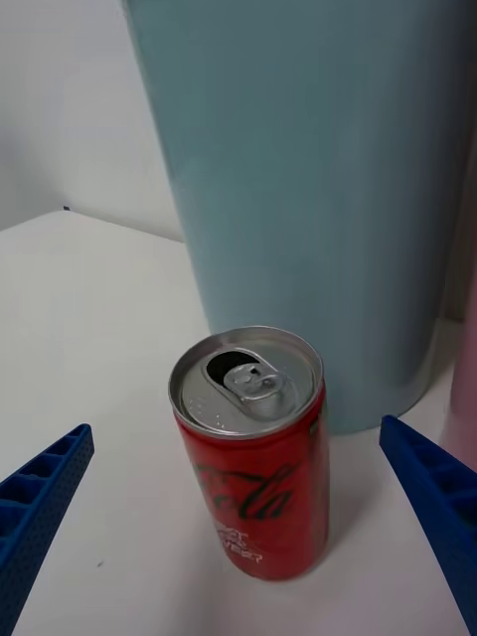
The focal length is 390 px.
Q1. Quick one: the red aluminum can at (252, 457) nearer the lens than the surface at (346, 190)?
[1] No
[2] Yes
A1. [2] Yes

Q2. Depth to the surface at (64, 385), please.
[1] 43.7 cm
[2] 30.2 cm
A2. [2] 30.2 cm

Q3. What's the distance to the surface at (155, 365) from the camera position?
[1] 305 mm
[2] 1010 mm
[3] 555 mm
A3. [1] 305 mm

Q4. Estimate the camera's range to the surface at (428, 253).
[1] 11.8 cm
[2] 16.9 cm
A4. [2] 16.9 cm

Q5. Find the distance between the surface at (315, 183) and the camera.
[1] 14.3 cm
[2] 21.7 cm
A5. [1] 14.3 cm

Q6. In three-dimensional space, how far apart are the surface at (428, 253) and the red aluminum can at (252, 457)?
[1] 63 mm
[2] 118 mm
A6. [2] 118 mm

